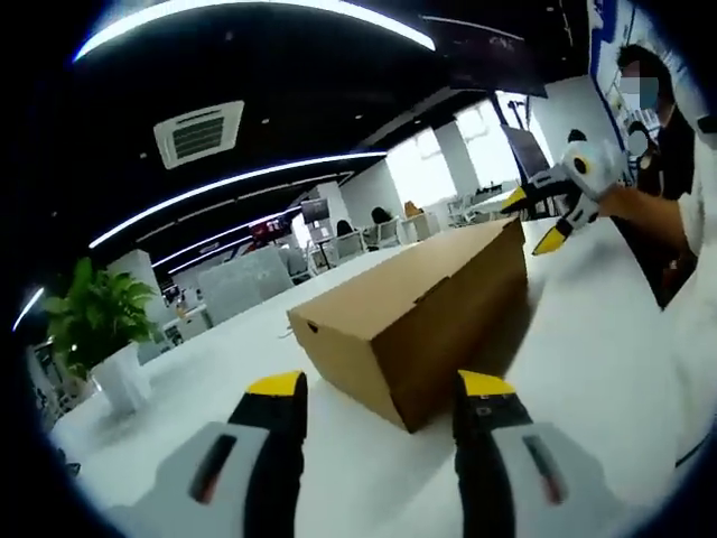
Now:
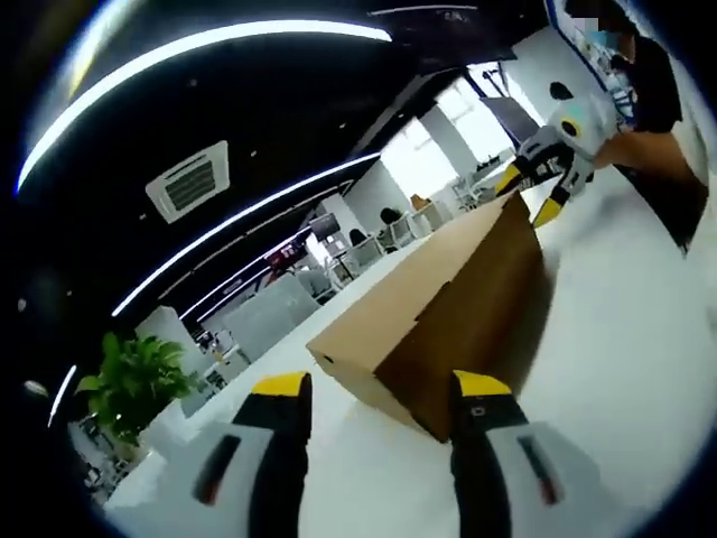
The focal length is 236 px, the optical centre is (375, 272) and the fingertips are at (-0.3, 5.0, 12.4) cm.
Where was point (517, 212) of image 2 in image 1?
[516, 235]
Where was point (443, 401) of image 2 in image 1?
[412, 392]
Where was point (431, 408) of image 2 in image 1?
[403, 397]
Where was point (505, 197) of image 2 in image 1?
[507, 220]
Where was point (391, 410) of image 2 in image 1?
[359, 391]
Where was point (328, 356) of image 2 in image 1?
[313, 324]
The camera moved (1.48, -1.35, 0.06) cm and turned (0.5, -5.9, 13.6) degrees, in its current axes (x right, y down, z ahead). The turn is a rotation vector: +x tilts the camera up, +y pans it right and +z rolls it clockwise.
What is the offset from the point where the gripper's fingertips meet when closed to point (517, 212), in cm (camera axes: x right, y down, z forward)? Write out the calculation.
In image 1: (516, 235)
Lens distortion: too large to triangulate
Estimated depth ≈ 24.5 cm
Right of the camera ≈ 17.3 cm
Down from the camera ≈ -7.3 cm
From the fingertips = (right, down, depth) - fingertips = (17.3, -7.3, 24.5) - (-0.3, 5.0, 12.4) = (17.6, -12.3, 12.1) cm
Between the fingers? no
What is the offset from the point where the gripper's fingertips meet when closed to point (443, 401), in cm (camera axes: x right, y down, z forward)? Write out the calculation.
In image 1: (412, 392)
Lens distortion: too large to triangulate
Estimated depth ≈ 14.4 cm
Right of the camera ≈ 4.8 cm
Down from the camera ≈ 9.2 cm
From the fingertips = (right, down, depth) - fingertips = (4.8, 9.2, 14.4) - (-0.3, 5.0, 12.4) = (5.1, 4.2, 2.0) cm
Between the fingers? no
